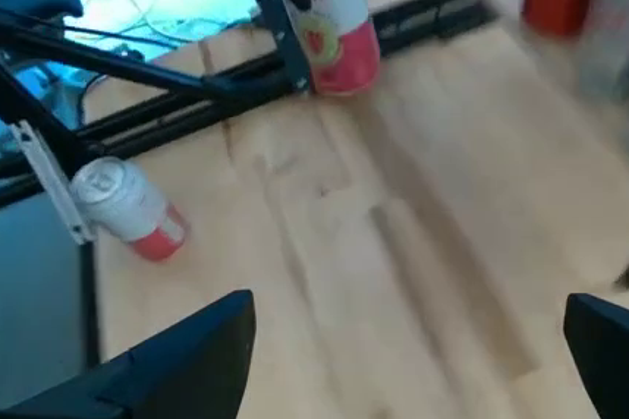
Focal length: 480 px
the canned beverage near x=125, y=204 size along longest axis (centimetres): 12.6
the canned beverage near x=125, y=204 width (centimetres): 6.2
